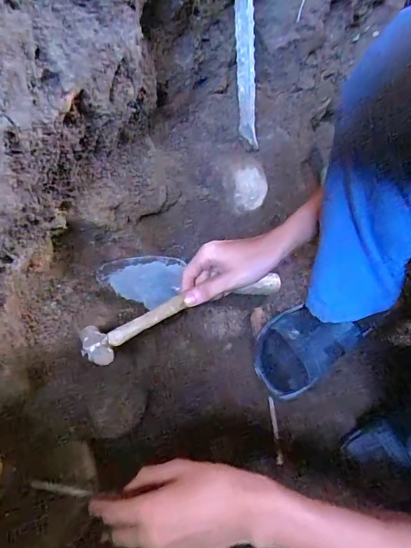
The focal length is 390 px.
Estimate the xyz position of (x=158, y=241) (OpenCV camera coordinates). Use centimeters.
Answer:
(-7.5, -5.2, 61.6)

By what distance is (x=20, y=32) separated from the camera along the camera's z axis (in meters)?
0.328

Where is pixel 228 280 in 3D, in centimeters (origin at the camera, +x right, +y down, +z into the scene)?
(2.8, 0.8, 47.1)

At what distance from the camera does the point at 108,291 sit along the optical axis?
56.4 centimetres

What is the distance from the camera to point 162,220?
1.991ft

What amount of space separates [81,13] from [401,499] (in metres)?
0.633

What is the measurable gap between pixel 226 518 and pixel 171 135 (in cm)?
53.2

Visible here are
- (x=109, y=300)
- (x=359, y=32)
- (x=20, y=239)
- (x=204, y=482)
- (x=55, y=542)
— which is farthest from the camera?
(x=359, y=32)

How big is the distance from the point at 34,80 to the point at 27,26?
0.041 metres

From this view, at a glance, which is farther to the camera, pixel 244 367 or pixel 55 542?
pixel 244 367

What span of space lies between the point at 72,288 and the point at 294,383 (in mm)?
341

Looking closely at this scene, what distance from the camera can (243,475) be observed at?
1.126 feet

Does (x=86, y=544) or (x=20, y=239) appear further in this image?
(x=20, y=239)

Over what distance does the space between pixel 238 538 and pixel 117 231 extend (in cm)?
39.2

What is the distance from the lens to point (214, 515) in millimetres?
325

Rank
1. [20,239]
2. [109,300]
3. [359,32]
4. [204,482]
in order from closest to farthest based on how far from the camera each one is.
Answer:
[204,482], [20,239], [109,300], [359,32]

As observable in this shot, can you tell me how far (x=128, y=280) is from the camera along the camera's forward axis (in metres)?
0.558

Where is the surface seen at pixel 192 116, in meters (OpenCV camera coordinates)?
(-0.022, -0.265, 0.654)

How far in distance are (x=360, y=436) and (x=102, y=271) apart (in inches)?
16.57

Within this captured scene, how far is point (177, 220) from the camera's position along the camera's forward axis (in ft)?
2.052

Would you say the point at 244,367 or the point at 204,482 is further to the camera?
the point at 244,367

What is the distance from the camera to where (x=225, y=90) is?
0.690m

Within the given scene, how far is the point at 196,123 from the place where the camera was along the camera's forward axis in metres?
0.664
